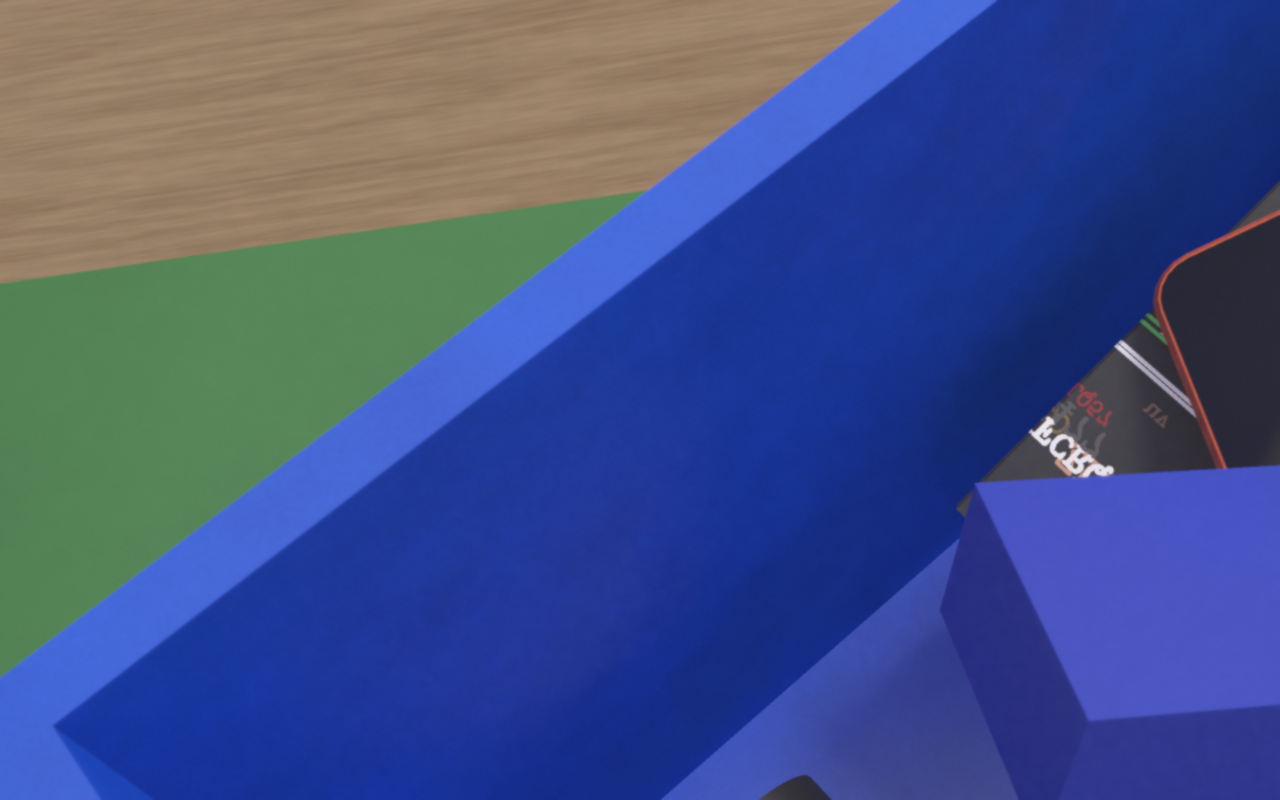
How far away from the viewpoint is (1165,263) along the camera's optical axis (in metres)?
0.405

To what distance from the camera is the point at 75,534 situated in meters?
0.483

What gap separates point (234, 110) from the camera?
3.128ft

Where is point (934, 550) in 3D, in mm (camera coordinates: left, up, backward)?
(-81, -41, -435)

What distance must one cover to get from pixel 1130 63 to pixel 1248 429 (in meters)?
0.074

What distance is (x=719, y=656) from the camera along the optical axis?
0.373m

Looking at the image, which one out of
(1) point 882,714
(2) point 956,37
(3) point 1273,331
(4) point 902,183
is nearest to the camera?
(2) point 956,37

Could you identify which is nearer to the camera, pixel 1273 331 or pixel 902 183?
pixel 902 183

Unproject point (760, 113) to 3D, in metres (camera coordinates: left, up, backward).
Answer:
(-0.019, 0.045, -0.249)

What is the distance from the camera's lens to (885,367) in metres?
0.325

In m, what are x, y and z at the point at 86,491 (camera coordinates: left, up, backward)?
(0.171, -0.028, -0.490)

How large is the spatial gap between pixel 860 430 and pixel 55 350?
29.9 centimetres

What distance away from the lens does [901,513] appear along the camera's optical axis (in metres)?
0.394

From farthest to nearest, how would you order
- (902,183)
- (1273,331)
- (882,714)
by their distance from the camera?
1. (882,714)
2. (1273,331)
3. (902,183)

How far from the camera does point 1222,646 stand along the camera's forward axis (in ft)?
0.753

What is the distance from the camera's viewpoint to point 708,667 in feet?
1.225

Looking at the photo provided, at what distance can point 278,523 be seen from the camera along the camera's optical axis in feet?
0.731

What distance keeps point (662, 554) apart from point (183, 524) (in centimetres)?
22.1

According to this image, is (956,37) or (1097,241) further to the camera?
(1097,241)

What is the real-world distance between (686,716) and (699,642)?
0.036m

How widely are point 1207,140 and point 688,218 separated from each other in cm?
17.8

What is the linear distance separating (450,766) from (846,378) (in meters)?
0.109

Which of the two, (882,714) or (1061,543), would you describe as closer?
(1061,543)
